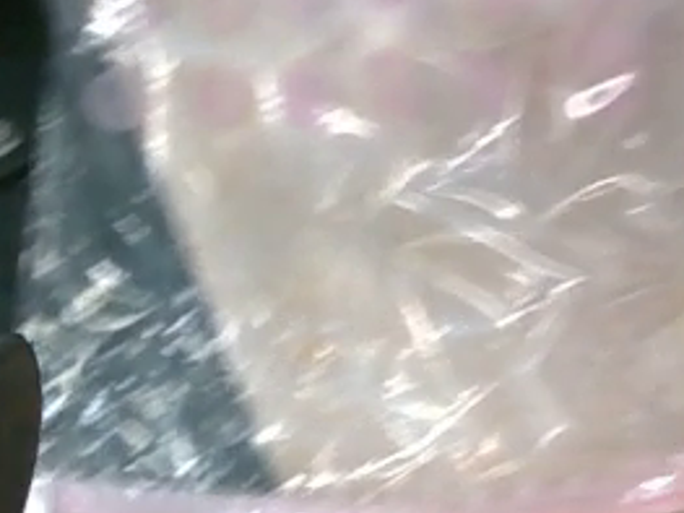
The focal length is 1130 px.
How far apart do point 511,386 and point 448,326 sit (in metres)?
0.030

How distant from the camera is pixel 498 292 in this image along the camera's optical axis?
1.252 feet

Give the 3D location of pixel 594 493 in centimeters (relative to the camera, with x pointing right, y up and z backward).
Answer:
(8.1, -7.5, -35.9)

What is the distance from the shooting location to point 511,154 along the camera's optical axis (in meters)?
0.388

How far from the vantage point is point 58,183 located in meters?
0.444

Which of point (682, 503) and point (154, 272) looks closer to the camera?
point (682, 503)

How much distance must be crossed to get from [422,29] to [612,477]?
0.561 ft

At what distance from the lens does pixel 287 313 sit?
1.330 feet

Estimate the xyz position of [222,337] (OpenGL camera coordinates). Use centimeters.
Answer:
(-4.3, -2.9, -41.2)

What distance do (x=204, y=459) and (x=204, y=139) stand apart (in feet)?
0.389

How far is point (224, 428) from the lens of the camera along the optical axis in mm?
405

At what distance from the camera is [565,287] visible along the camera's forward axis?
1.228 ft

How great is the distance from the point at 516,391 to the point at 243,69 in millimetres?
160

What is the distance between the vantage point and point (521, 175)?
1.267ft

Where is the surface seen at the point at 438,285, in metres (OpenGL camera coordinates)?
(0.034, -0.010, -0.389)

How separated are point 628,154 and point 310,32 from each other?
129mm

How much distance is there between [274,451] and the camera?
398mm

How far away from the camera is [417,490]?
1.242ft

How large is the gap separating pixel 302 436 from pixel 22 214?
0.145 metres
